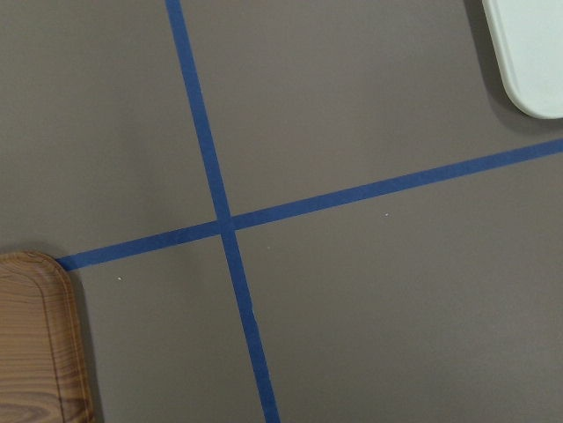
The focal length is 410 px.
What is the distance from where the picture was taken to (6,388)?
260 mm

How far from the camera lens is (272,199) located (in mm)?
289

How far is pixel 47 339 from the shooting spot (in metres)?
0.263

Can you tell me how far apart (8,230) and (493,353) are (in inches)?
13.83

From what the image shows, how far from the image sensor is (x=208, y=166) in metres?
0.286

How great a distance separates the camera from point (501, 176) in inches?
11.82

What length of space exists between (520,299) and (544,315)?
0.022 meters

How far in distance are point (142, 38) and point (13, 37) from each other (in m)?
0.088

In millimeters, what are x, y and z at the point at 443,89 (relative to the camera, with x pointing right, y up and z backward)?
(118, 91, -299)

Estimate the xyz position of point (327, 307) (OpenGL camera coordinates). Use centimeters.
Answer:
(3.2, -6.6, -29.0)

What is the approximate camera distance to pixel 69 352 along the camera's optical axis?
0.869 ft

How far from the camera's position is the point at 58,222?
279mm

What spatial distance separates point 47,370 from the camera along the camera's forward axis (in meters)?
0.262

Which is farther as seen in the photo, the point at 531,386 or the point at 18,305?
the point at 531,386

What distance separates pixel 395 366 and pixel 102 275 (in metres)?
0.215

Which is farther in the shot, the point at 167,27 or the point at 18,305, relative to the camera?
the point at 167,27

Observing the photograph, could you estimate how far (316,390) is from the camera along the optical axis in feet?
0.945

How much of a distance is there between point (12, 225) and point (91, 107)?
3.77 inches

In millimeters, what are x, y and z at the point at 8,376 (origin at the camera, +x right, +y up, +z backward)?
(-175, -104, -261)

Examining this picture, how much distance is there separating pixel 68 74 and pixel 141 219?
112 millimetres
